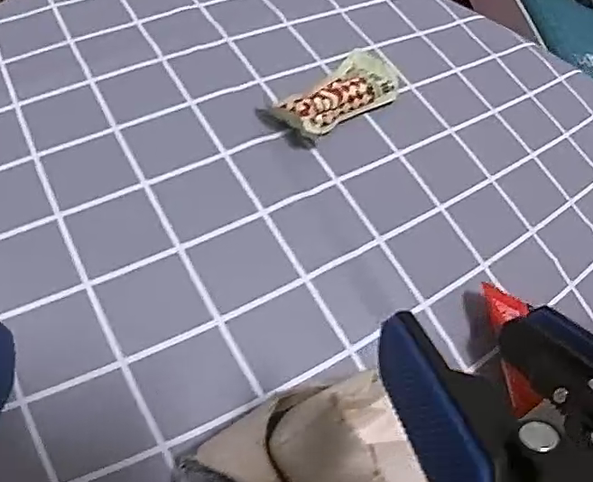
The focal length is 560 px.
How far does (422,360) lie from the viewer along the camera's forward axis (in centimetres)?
10.1

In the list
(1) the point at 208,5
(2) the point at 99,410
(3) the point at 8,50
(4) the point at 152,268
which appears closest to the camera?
(2) the point at 99,410

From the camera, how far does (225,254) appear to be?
0.716ft

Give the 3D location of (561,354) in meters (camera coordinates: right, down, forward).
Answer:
(0.094, 0.041, 0.178)

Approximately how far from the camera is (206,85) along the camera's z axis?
26.2 centimetres

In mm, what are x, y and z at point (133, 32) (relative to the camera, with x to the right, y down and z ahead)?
(-85, -110, 271)

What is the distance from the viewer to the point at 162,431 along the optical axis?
0.179m

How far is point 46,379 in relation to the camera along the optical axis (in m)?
0.177

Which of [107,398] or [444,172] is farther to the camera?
[444,172]

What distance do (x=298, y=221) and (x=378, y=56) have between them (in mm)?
125

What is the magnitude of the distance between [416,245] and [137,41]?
6.85 inches

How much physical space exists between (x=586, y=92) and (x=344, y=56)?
0.572ft

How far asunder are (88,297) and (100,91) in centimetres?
10.6

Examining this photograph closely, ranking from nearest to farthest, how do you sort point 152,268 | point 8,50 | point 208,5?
point 152,268 < point 8,50 < point 208,5

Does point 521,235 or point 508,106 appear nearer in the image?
point 521,235

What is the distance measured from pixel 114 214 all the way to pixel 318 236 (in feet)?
0.276

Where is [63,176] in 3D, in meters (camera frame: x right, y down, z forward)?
(-0.098, -0.026, 0.219)

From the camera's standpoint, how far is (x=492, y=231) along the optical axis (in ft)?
0.829

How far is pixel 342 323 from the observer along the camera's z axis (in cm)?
21.4

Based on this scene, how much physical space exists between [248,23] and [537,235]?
190 mm

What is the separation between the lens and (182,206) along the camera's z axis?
0.225 metres

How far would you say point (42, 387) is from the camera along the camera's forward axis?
17.6 centimetres

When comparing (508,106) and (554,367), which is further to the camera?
(508,106)
